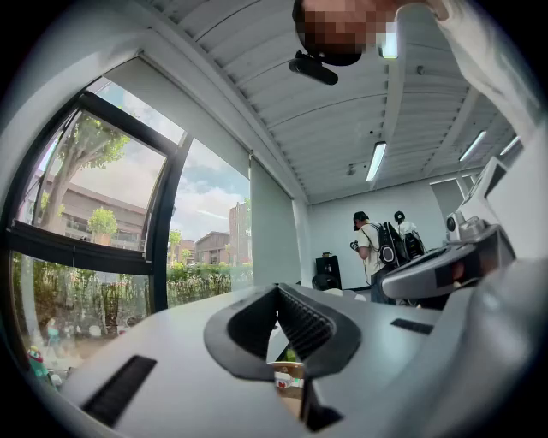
- How far away from the viewer does pixel 342,254 sit?
- 10.3 ft.
- When you look at this photo, can you tell me which of the two, pixel 171,204 or pixel 291,213, is positioned farther away from the camera that took it?
- Pixel 291,213.
- Is pixel 351,127 more in the foreground than pixel 367,167? (yes/no)
- Yes.
- What's the range from the camera to pixel 306,269?
- 8.9 ft.
- please estimate depth for pixel 384,177
- 9.2 ft.
- Taking depth into account, what's the distance between pixel 351,127 and pixel 306,269?
- 9.4 ft.
